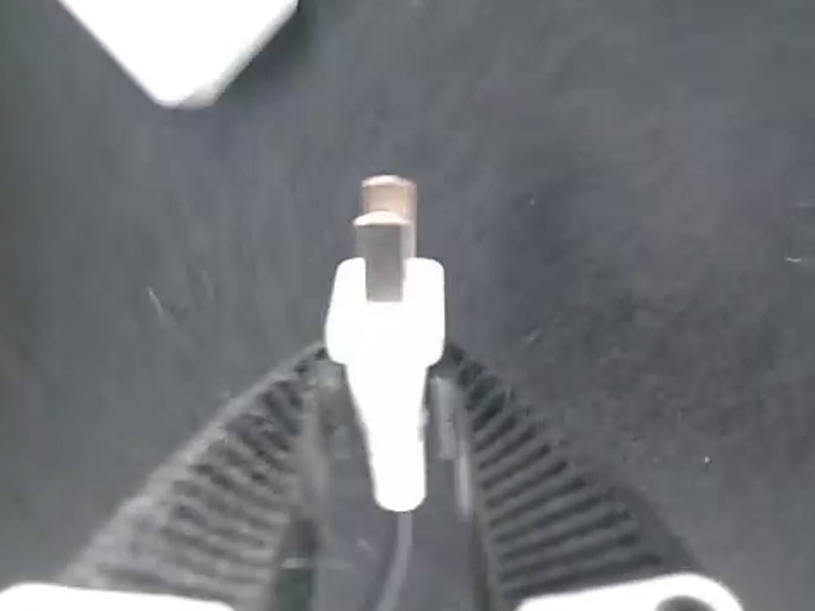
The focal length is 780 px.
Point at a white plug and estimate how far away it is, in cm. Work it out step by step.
Pixel: (385, 321)
Edge pixels: (326, 344), (443, 344)
Span in pixels = 443 - 326 = 117 px
Physical span ≈ 1.8 cm
Distance = focal length × physical span / span in pixels = 780 × 1.8 / 117 = 12.0 cm
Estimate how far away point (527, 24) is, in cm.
15.8
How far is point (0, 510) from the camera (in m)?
0.170
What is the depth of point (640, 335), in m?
0.172
